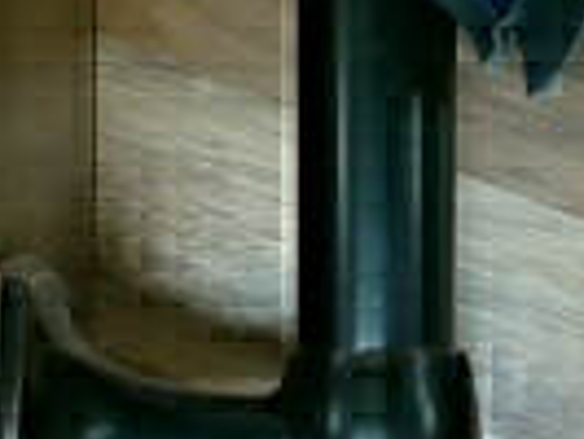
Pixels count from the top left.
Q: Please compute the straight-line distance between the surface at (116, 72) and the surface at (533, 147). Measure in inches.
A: About 3.0 in, straight-line.
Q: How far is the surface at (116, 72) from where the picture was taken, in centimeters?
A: Depth: 24.9 cm.
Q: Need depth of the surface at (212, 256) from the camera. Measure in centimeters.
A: About 24.6 cm.
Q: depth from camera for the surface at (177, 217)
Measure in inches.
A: 9.7 in, roughly.
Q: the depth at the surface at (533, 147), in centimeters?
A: Estimated at 24.4 cm.
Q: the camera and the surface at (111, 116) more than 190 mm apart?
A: yes
